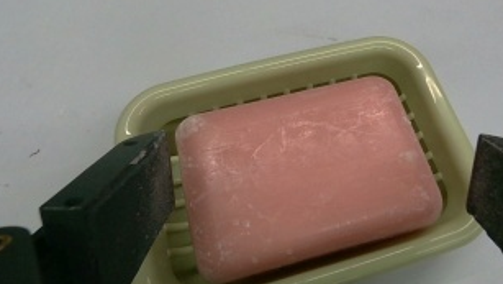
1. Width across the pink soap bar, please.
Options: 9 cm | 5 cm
5 cm
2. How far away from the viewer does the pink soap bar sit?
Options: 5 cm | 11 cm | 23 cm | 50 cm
11 cm
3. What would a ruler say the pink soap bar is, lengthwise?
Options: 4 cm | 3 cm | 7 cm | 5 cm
7 cm
